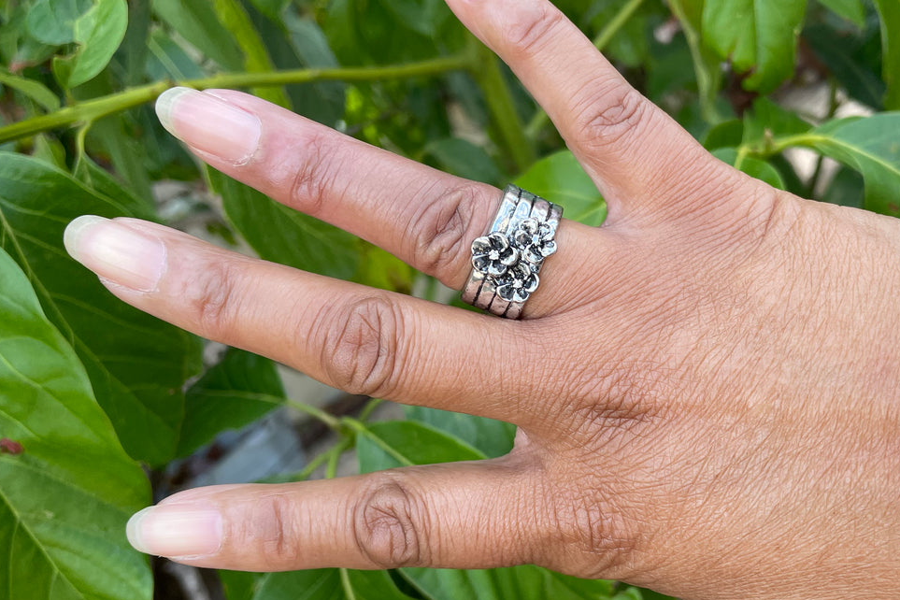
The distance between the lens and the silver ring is 22.4 centimeters.
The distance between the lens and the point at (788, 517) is 23.1 centimeters.
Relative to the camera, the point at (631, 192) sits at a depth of 23.7 centimeters.
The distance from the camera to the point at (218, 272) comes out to 21.4 centimeters.
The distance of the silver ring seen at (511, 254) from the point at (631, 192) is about 2.8 centimeters.
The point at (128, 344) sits 24.0 centimeters from the camera.
